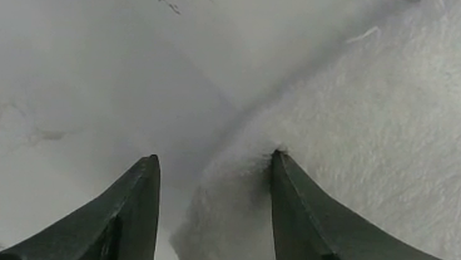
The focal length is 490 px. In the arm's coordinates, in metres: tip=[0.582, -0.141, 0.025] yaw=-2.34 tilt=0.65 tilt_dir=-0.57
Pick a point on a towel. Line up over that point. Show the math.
Towel: at (455, 123)
Where the gripper would land: (217, 154)
Offset right in the picture ≈ 0.072 m
Offset up in the picture ≈ 0.012 m
Picture right, in the arm's axes = (cos(yaw), sin(yaw)) = (cos(-2.34), sin(-2.34)) = (-0.696, -0.718)
Picture up, in the arm's axes = (-sin(yaw), cos(yaw)) = (0.718, -0.696)
Move = offset right · picture right + offset up · picture up = 0.072 · (-0.696, -0.718) + 0.012 · (0.718, -0.696) = (-0.041, -0.060) m
New position = tip + move = (0.582, -0.141) + (-0.041, -0.060) = (0.541, -0.201) m
Length of the move = √((-0.041)² + (-0.060)²) = 0.073 m
Lined up before moving (within 0.02 m)? 0.073 ≥ 0.02, so no
